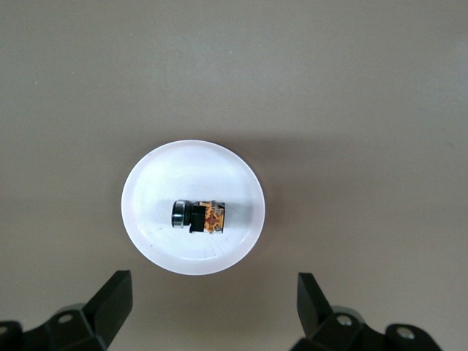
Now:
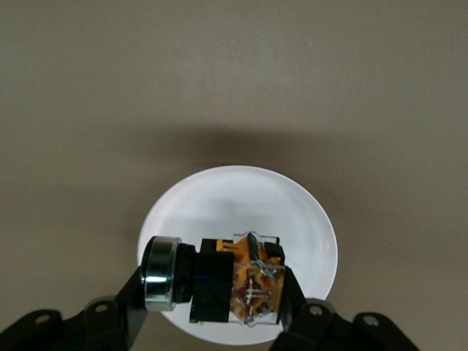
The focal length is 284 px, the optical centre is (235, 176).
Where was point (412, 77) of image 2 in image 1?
[305, 72]
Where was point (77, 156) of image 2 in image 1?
[72, 141]
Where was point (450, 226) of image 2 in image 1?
[347, 178]
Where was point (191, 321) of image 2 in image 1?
moved
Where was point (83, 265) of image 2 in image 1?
[81, 223]
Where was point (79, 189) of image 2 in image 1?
[75, 166]
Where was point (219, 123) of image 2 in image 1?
[172, 111]
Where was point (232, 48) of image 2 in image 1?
[177, 58]
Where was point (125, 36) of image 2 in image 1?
[101, 53]
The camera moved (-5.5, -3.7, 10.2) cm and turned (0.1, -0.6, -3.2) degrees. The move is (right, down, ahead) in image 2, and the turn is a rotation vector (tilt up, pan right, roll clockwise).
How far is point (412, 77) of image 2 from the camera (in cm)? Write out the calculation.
In image 1: (305, 72)
Lens distortion: small
Corrected for the turn = (305, 72) rotated by (-0.1, 0.6, 3.2) degrees = (314, 76)
Parallax in x = 314 - 412 = -98 px
Pixels from centre = 314 - 235 = 79 px
Depth = (focal length * move right - pixels from centre * move ahead) / parallax = (284 * (-5.5) - 79 * 10.2) / (-98) = (-1562 - 805.8) / (-98) = -2367.8 / (-98) = 24.2 cm
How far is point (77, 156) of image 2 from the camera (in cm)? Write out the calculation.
In image 1: (72, 141)
Lens distortion: small
Corrected for the turn = (72, 141) rotated by (-0.1, 0.6, 3.2) degrees = (78, 133)
Parallax in y = 133 - 156 = -23 px
Pixels from centre = 133 - 176 = -43 px
Depth = (focal length * move down - pixels from centre * move ahead) / parallax = (284 * (-3.7) - (-43) * 10.2) / (-23) = (-1050.8 - (-438.6)) / (-23) = -612.2 / (-23) = 26.6 cm
